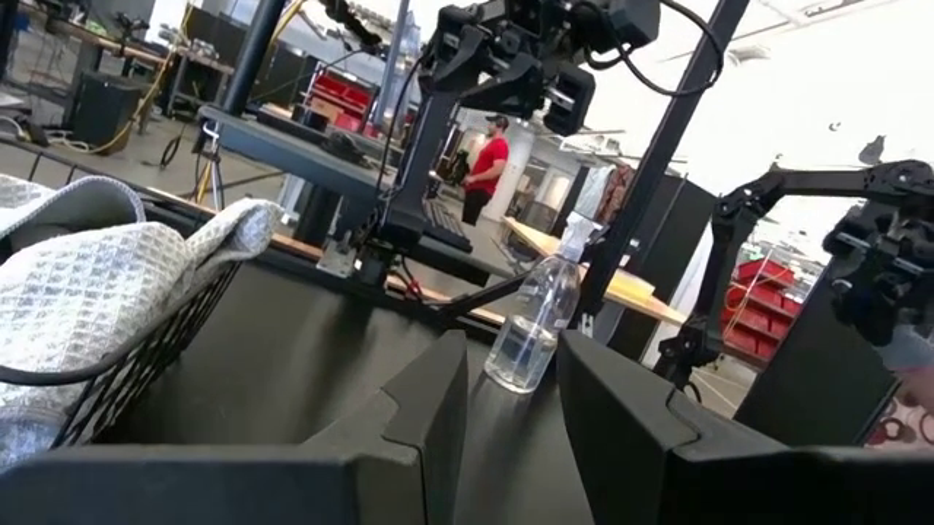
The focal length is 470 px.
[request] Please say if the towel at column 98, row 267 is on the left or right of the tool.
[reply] Easy: left.
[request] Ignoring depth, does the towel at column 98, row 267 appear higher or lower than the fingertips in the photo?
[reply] In the photo, the towel at column 98, row 267 appears higher than the fingertips.
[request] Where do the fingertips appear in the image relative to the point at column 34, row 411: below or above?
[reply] In the image, the fingertips are above the point at column 34, row 411.
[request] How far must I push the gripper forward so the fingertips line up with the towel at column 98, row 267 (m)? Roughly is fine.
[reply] Close to 0.12 m.
